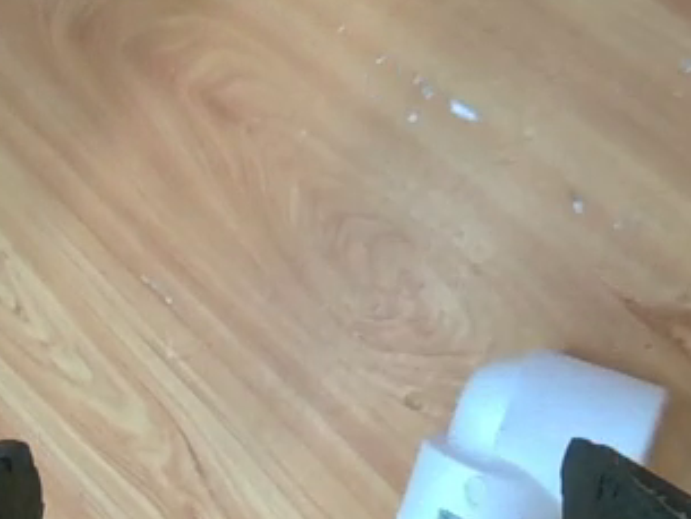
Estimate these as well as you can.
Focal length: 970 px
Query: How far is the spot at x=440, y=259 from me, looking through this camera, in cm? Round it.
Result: 25
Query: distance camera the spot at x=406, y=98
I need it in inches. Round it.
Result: 10
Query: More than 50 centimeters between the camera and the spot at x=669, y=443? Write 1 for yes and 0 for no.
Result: 0
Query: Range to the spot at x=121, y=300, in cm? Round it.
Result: 29
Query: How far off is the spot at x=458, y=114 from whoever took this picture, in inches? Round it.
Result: 10
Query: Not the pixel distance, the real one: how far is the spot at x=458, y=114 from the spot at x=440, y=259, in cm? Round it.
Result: 4
